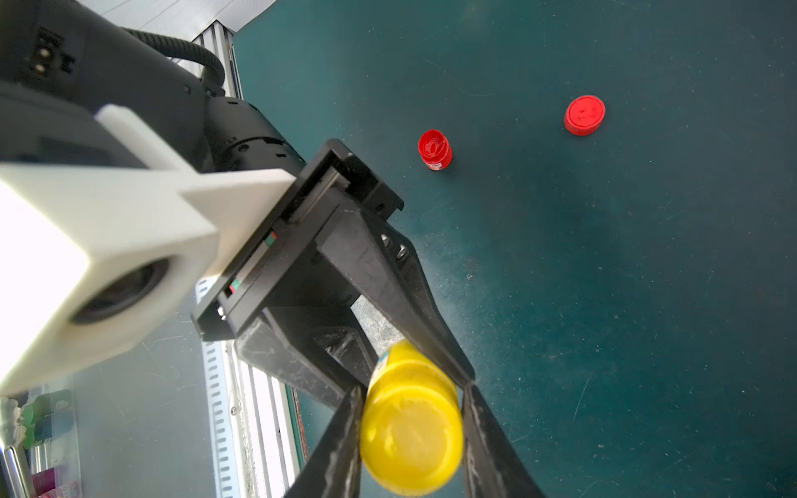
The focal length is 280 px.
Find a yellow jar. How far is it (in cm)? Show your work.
Position in the image: (411, 436)
Endpoints: (364, 412), (462, 425)
Size in pixels = √((462 − 364)² + (425 − 412)²) = 99 px
Physical size ≈ 2.9 cm
Depth = focal length × physical size ÷ size in pixels = 280 × 2.9 ÷ 99 = 8.2 cm
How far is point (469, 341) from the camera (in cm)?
29.2
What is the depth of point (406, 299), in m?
0.103
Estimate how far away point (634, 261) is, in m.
0.254
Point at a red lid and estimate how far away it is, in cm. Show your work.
Position in the image: (585, 113)
Endpoints: (568, 107), (600, 123)
Size in pixels = √((600 − 568)² + (123 − 107)²) = 36 px
Physical size ≈ 3.3 cm
Depth = focal length × physical size ÷ size in pixels = 280 × 3.3 ÷ 36 = 25.7 cm
